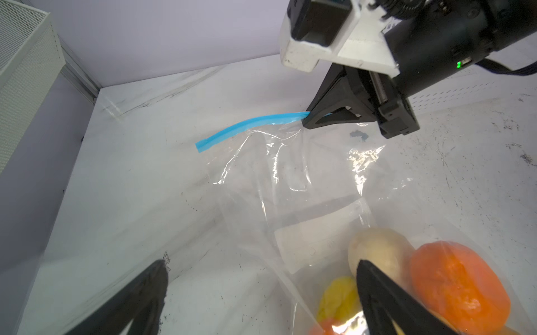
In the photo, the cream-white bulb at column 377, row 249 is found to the right of the gripper.
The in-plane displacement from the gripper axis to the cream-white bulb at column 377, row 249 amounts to 4.9 in to the right and 3.1 in down.
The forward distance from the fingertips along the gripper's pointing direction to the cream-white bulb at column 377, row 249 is 3.1 in.
